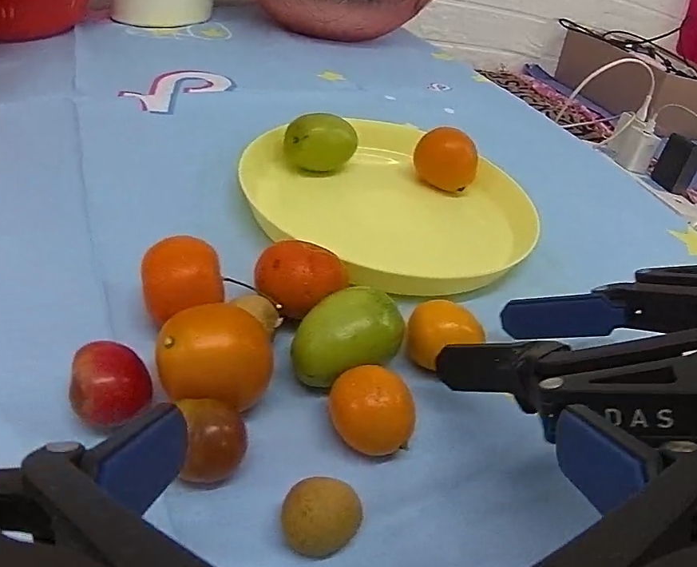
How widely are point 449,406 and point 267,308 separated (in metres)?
0.085

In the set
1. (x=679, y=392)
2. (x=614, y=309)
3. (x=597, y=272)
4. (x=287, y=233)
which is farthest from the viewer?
(x=597, y=272)

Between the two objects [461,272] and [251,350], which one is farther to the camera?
[461,272]

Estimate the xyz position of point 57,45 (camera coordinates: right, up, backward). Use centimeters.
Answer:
(-30.3, 24.2, -52.5)

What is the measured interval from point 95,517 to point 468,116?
0.507 metres

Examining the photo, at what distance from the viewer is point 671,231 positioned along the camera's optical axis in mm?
419

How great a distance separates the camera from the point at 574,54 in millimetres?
991

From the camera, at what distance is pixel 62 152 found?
0.352 metres

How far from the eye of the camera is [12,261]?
26.3cm

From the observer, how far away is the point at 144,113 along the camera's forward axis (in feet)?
1.367

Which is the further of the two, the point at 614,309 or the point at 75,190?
the point at 75,190

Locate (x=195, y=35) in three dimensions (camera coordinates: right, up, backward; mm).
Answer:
(-172, 273, -604)

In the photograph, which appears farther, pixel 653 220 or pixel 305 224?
pixel 653 220

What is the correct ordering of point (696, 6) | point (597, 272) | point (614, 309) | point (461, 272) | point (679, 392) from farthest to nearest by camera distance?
point (696, 6) → point (597, 272) → point (461, 272) → point (614, 309) → point (679, 392)

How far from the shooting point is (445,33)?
0.919 m

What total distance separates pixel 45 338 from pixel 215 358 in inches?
3.58

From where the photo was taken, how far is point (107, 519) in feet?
0.237

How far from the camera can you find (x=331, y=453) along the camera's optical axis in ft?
0.702

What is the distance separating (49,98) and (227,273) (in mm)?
264

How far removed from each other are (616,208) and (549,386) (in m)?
0.315

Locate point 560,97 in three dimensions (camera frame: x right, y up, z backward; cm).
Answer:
(35.6, 31.4, -92.3)

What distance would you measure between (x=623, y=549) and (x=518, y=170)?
16.27 inches

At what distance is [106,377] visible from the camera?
191 millimetres
